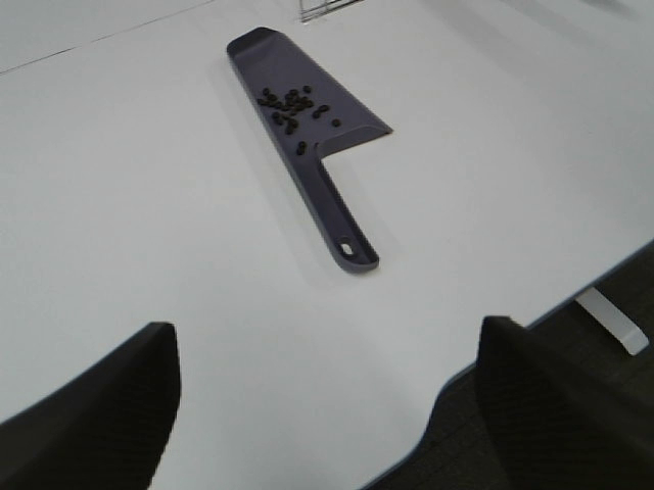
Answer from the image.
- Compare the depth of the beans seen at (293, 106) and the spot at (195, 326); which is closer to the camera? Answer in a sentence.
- The spot at (195, 326) sits closer.
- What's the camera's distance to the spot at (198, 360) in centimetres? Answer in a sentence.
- The spot at (198, 360) sits about 35.9 cm away.
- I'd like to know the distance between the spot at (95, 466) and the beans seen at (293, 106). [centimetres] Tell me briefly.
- ~44.3 cm
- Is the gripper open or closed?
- Open
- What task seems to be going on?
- Sweeping up or emptying small dark beans
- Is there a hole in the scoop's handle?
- Yes, near its end
